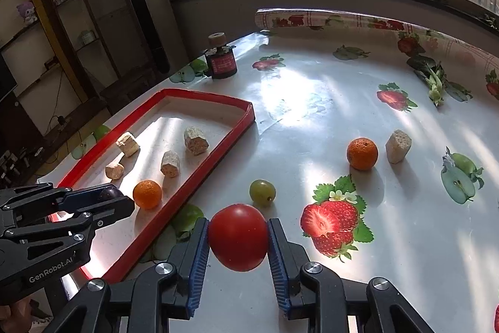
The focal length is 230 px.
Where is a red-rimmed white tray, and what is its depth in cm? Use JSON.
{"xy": [158, 124], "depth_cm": 37.8}
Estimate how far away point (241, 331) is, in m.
0.16
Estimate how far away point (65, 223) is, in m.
0.12
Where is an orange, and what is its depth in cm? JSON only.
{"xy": [362, 151], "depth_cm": 21.9}
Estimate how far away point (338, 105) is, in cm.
32.0
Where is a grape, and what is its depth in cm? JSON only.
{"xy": [262, 192], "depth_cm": 22.3}
